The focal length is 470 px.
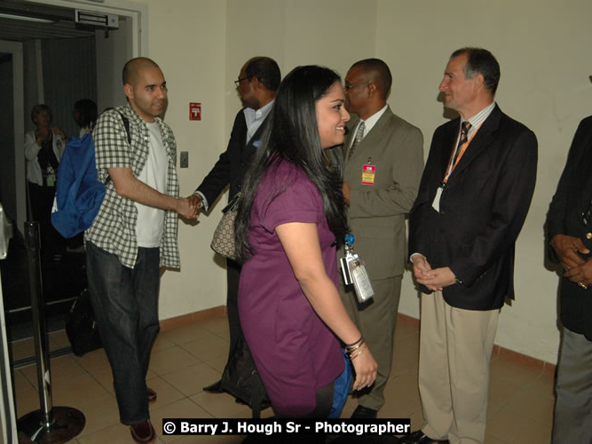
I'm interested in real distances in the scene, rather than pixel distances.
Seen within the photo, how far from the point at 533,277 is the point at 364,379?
239 cm

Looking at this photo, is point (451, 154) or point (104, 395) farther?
point (104, 395)

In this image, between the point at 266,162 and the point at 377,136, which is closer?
the point at 266,162

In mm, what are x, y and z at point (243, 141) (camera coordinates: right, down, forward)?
(-324, -498, 2916)

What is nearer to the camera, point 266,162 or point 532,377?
point 266,162

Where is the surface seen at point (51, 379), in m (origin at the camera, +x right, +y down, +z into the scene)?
(-1.61, 1.04, 3.13)

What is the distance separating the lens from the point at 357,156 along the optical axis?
2.65 meters

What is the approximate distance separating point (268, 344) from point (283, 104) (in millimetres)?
798

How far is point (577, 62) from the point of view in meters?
3.08

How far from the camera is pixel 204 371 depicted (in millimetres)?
3265

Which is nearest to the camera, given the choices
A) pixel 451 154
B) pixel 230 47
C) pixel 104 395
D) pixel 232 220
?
pixel 232 220

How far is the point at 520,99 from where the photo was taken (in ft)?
11.1

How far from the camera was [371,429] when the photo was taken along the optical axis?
266cm

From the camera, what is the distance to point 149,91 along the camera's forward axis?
8.11 feet

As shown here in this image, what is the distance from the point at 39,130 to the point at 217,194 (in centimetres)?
332

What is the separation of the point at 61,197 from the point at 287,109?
145 cm

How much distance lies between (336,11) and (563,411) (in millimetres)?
3258

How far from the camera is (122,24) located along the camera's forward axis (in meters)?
3.49

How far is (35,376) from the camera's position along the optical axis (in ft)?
10.4

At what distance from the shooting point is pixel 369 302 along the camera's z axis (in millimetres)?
2637

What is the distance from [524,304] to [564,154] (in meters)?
1.13

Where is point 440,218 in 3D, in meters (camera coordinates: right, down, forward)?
(0.72, -0.02, 2.31)

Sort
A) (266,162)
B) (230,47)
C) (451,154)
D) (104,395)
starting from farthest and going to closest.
(230,47), (104,395), (451,154), (266,162)
